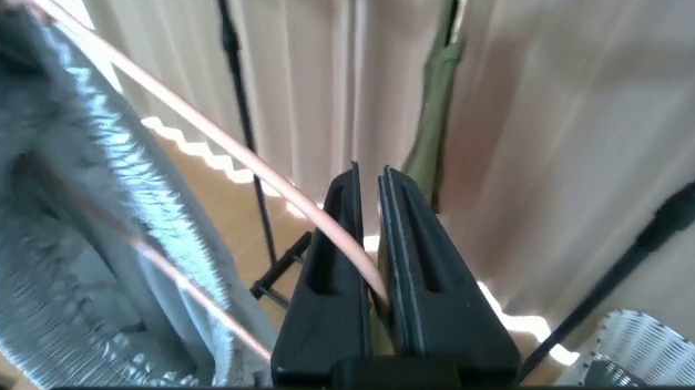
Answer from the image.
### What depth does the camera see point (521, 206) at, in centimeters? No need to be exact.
87 centimeters

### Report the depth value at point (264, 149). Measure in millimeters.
1250 millimeters

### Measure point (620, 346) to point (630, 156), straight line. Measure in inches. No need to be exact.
15 inches

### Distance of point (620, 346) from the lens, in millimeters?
733 millimeters

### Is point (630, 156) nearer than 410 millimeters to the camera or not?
No

